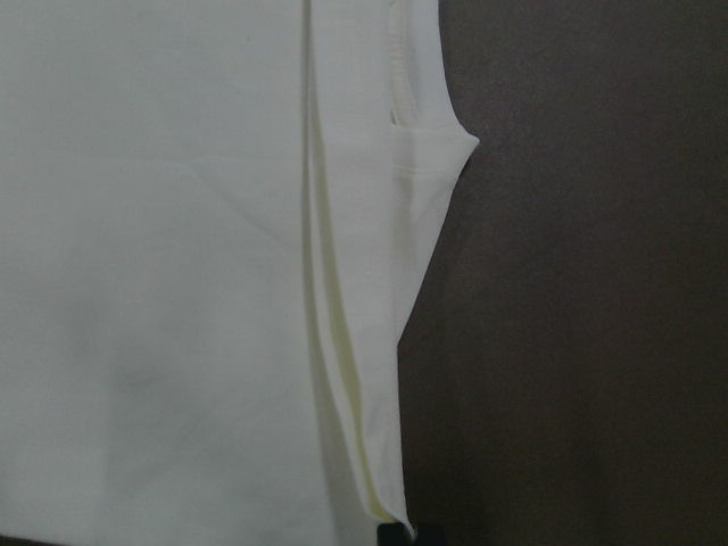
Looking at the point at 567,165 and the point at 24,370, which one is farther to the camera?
the point at 567,165

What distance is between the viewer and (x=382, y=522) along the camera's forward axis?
170 mm

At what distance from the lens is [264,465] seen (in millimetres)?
187

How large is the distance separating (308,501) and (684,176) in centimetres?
21.3

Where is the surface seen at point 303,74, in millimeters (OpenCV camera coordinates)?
(-29, -92, 245)

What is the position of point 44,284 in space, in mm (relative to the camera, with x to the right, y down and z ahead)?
(-124, 5, 204)

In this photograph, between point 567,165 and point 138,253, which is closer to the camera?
point 138,253

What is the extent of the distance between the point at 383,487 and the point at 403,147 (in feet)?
0.46

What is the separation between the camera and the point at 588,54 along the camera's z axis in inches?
10.22

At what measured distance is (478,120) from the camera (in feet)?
0.80

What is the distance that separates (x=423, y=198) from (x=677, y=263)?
0.11 metres

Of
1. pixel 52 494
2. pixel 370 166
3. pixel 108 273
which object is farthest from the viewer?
pixel 370 166

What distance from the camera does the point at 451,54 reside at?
0.26 meters

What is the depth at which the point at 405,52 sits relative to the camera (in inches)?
9.88

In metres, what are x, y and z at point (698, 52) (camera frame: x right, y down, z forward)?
(0.168, -0.110, 0.264)

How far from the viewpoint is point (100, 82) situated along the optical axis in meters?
0.24

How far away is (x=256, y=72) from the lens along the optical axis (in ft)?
0.80

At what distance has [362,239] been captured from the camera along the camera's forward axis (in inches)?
8.56

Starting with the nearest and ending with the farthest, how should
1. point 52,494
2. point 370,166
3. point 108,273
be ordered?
point 52,494 < point 108,273 < point 370,166

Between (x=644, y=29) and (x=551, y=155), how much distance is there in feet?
0.32

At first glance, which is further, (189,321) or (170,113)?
(170,113)

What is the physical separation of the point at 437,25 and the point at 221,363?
0.617 ft

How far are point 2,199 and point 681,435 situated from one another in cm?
28.4
